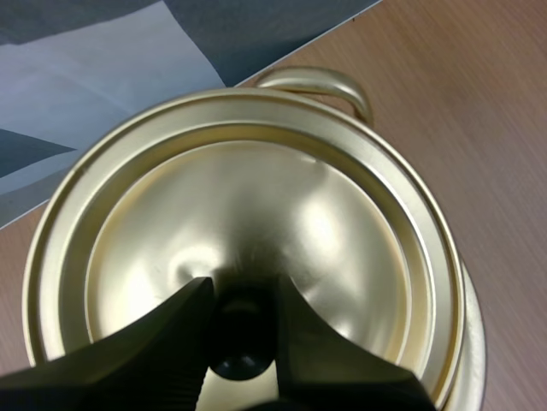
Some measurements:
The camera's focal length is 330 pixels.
Looking through the camera, point (326, 213) is about 14 centimetres away.
From where the picture was taken, the lid knob at (241, 341) is about 11 centimetres away.
Looking at point (515, 217) and point (95, 354), what sits nearer the lens is point (95, 354).
The image puts point (358, 64) at a depth of 22 centimetres.
The z-distance from the camera to point (376, 336) is 14 centimetres.
Point (393, 48) lies at roughly 21 centimetres from the camera.
Point (497, 141) is at a depth of 20 centimetres.
